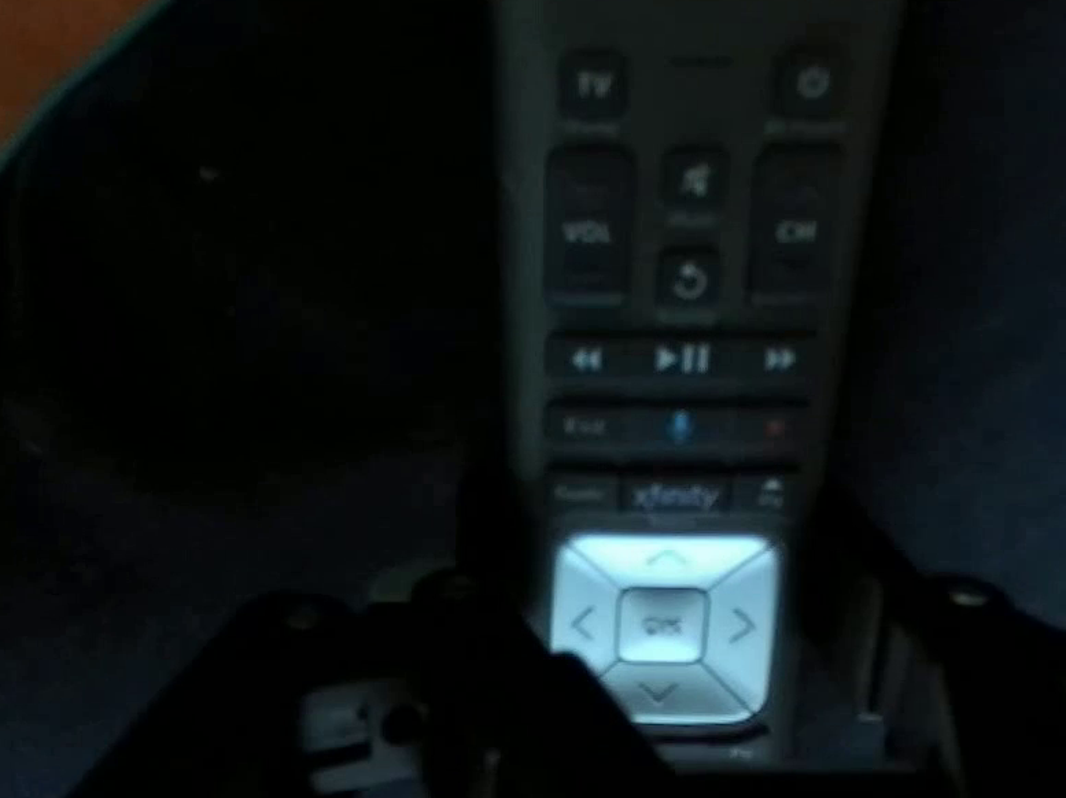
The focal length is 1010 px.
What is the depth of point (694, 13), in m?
0.125
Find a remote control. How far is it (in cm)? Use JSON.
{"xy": [690, 84], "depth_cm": 12.9}
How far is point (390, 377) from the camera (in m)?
0.170
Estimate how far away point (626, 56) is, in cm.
12.7
